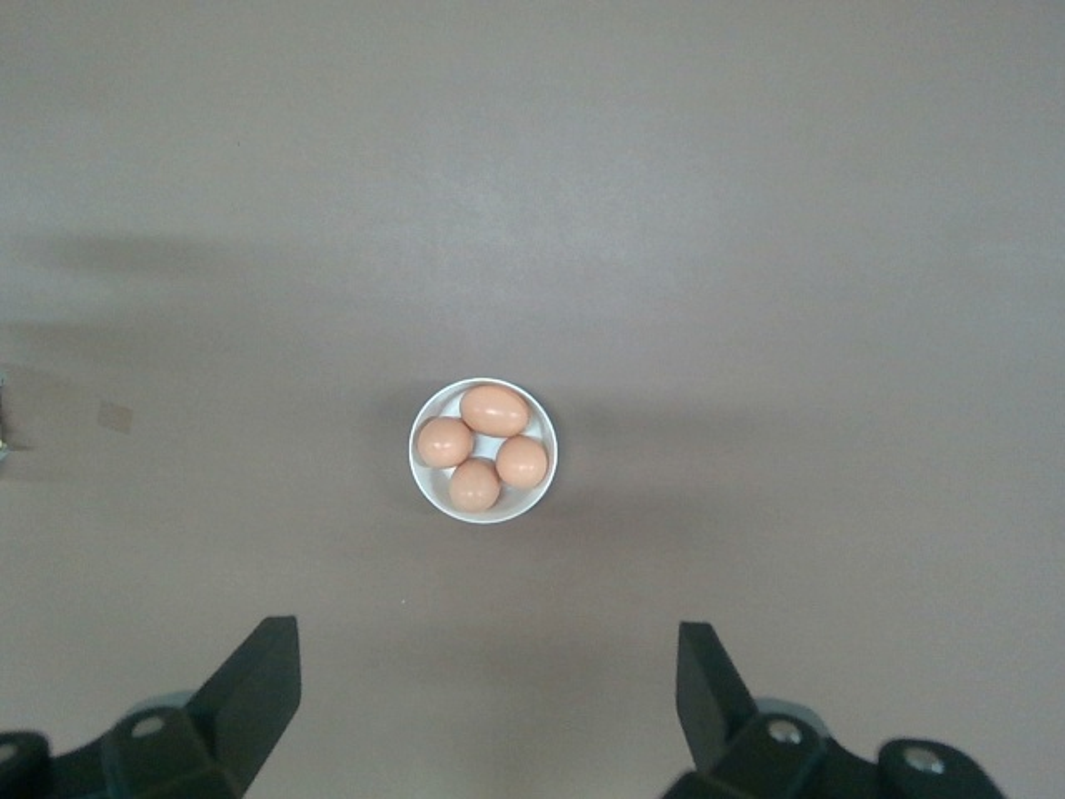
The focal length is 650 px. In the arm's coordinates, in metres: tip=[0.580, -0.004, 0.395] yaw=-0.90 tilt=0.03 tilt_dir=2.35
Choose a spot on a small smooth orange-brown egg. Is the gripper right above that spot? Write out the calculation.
Small smooth orange-brown egg: pixel (523, 456)
Where the gripper would land: (530, 420)
Gap right in the image ≈ -0.006 m
Gap up in the image ≈ -0.026 m
Image right, in the arm's axes = (cos(yaw), sin(yaw)) = (cos(-0.90), sin(-0.90)) = (0.622, -0.783)
Image up, in the arm's axes = (-sin(yaw), cos(yaw)) = (0.783, 0.622)
Move = gap right × image right + gap up × image up = -0.006 × (0.622, -0.783) + (-0.026) × (0.783, 0.622) = (-0.024, -0.011) m
Target = tip + move = (0.580, -0.004) + (-0.024, -0.011) = (0.556, -0.015) m
Distance to move = √((-0.024)² + (-0.011)²) = 0.026 m
Lined up (within 0.02 m)? 0.026 ≥ 0.02, so no
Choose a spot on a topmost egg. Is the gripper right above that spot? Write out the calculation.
Topmost egg: pixel (493, 408)
Where the gripper would land: (530, 420)
Gap right in the image ≈ -0.029 m
Gap up in the image ≈ 0.013 m
Image right, in the arm's axes = (cos(yaw), sin(yaw)) = (cos(-0.90), sin(-0.90)) = (0.622, -0.783)
Image up, in the arm's axes = (-sin(yaw), cos(yaw)) = (0.783, 0.622)
Move = gap right × image right + gap up × image up = -0.029 × (0.622, -0.783) + 0.013 × (0.783, 0.622) = (-0.008, 0.031) m
Target = tip + move = (0.580, -0.004) + (-0.008, 0.031) = (0.572, 0.027) m
Distance to move = √((-0.008)² + 0.031²) = 0.032 m
Lined up (within 0.02 m)? 0.032 ≥ 0.02, so no
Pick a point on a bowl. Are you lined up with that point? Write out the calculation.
Bowl: pixel (435, 481)
Where the gripper would land: (530, 420)
Gap right in the image ≈ -0.080 m
Gap up in the image ≈ -0.049 m
Image right, in the arm's axes = (cos(yaw), sin(yaw)) = (cos(-0.90), sin(-0.90)) = (0.622, -0.783)
Image up, in the arm's axes = (-sin(yaw), cos(yaw)) = (0.783, 0.622)
Move = gap right × image right + gap up × image up = -0.080 × (0.622, -0.783) + (-0.049) × (0.783, 0.622) = (-0.088, 0.032) m
Target = tip + move = (0.580, -0.004) + (-0.088, 0.032) = (0.492, 0.028) m
Distance to move = √((-0.088)² + 0.032²) = 0.094 m
Lined up (within 0.02 m)? 0.094 ≥ 0.02, so no
